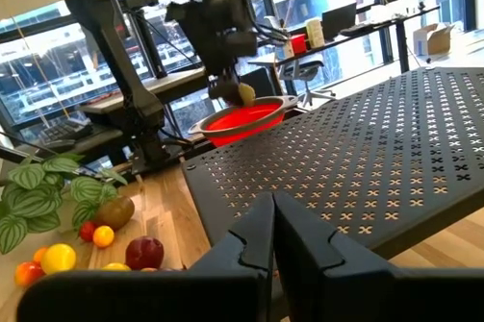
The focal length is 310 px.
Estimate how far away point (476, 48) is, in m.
3.970
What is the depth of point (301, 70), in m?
3.603
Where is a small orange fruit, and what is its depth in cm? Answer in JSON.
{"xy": [104, 234], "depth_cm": 50.5}
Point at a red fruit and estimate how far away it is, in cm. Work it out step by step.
Position in the image: (145, 248)
Opposite edges: (126, 253), (163, 253)
Span in pixels = 163 − 126 = 37 px
Actual span ≈ 4.6 cm
Distance from the camera = focal length × actual span / span in pixels = 310 × 4.6 / 37 = 38.5 cm
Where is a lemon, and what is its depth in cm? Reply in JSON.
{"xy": [60, 255], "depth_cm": 45.8}
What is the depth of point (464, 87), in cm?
29.6
